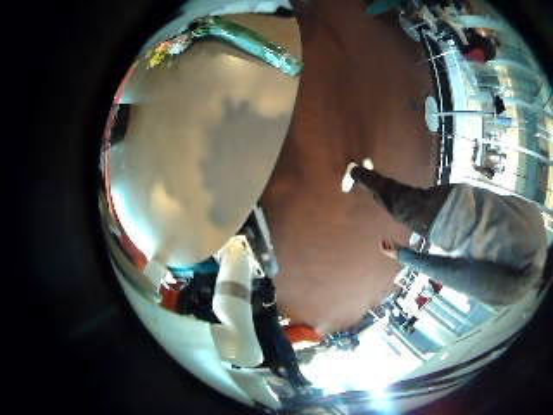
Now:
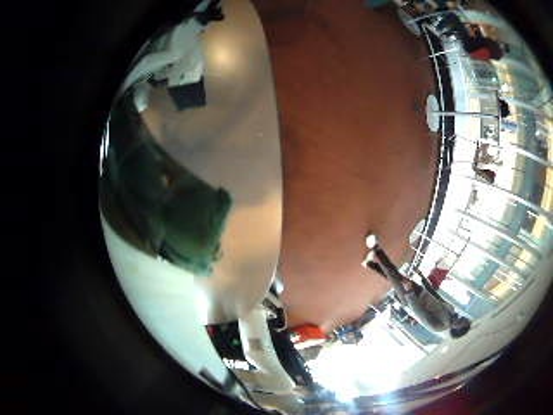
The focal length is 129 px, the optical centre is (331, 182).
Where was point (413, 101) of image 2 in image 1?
[412, 102]
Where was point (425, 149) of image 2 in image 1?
[425, 149]
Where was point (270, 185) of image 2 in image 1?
[289, 90]
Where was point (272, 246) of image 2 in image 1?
[279, 133]
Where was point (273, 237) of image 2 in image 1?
[282, 125]
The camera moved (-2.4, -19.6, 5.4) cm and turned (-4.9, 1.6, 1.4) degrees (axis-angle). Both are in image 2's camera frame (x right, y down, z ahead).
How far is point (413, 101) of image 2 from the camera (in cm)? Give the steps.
In image 1: (412, 102)
Lens distortion: too large to triangulate
Depth ≈ 115.4 cm
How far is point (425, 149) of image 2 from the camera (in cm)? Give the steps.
In image 1: (425, 149)
Lens distortion: too large to triangulate
Depth ≈ 151.8 cm
